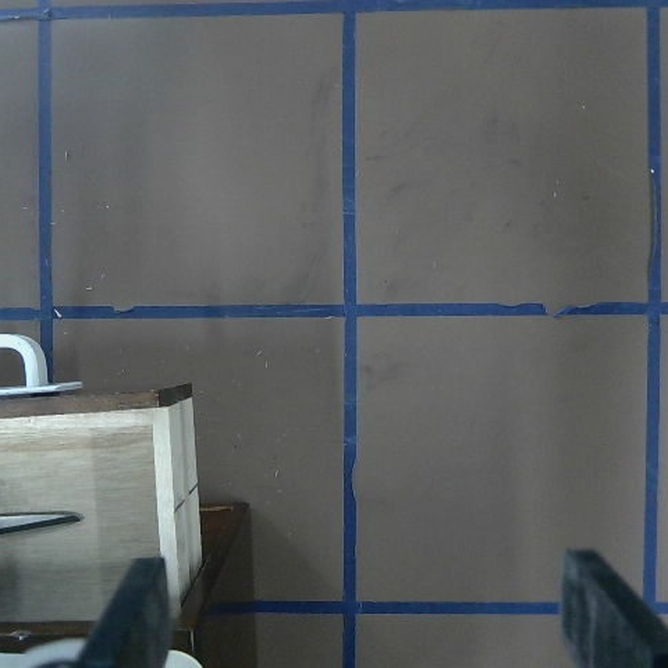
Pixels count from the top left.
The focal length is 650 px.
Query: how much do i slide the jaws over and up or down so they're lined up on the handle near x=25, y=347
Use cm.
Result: Left: 24.2 cm / up: 1.2 cm.
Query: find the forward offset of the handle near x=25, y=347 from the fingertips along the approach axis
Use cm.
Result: 35.3 cm.
